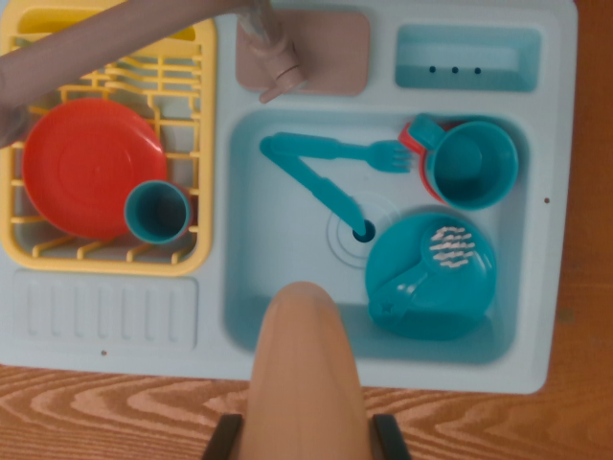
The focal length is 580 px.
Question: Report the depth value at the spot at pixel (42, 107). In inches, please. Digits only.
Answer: 16.6

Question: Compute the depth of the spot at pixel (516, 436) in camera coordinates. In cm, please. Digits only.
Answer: 51.4

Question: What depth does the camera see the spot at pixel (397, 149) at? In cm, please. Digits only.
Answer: 44.7

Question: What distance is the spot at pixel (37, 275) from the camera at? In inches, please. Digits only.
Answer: 15.9

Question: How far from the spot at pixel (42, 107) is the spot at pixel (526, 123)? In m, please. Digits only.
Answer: 0.335

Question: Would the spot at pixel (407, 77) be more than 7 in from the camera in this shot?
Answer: yes

